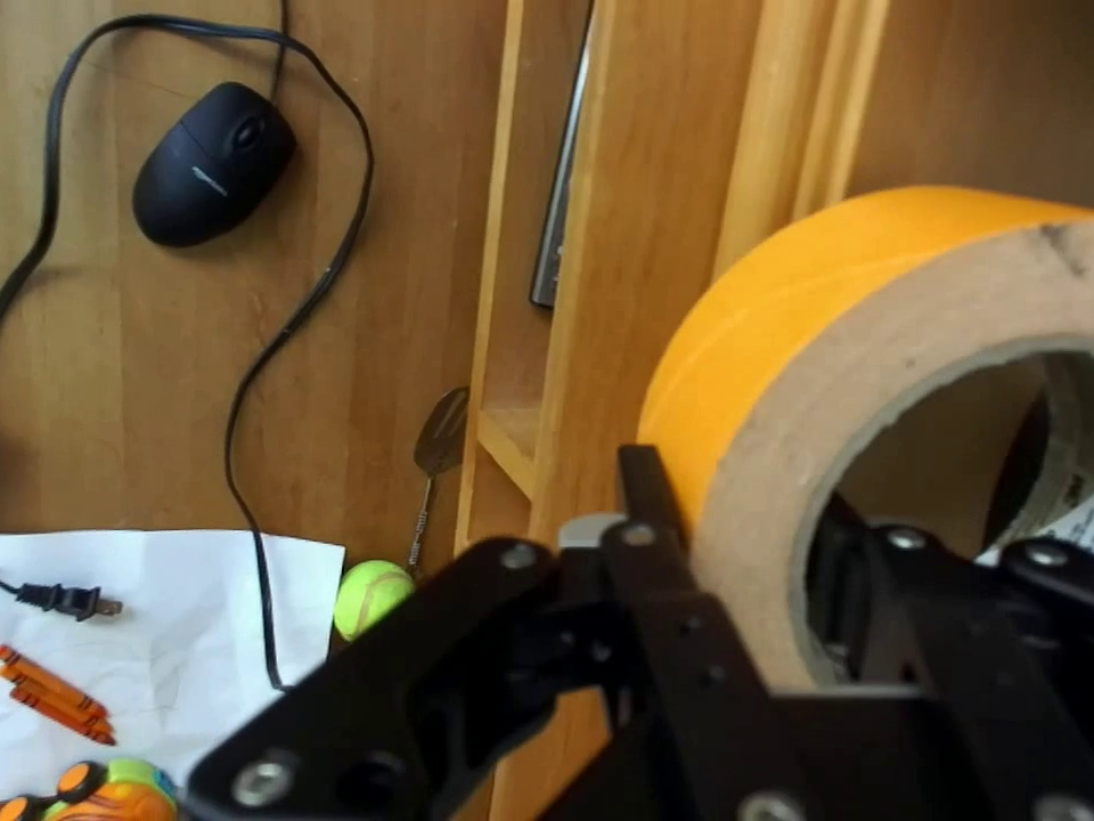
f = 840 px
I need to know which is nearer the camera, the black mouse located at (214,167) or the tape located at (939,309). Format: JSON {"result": "tape"}
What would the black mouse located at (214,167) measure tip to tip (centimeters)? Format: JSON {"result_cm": 11}
